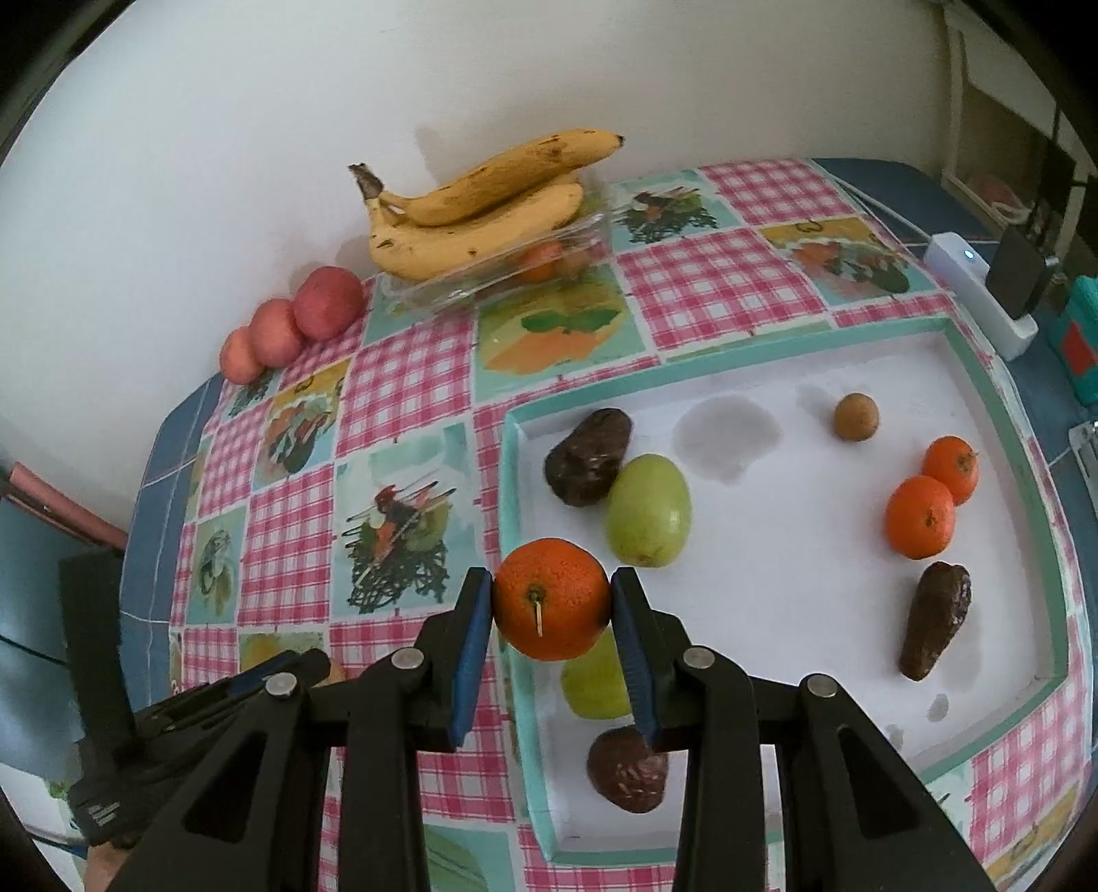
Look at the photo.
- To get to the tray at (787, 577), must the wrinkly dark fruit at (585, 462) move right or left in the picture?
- Right.
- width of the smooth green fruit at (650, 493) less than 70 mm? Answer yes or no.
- Yes.
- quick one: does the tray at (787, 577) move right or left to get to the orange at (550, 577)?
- Left.
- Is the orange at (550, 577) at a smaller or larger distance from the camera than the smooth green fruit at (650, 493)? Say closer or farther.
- Closer.
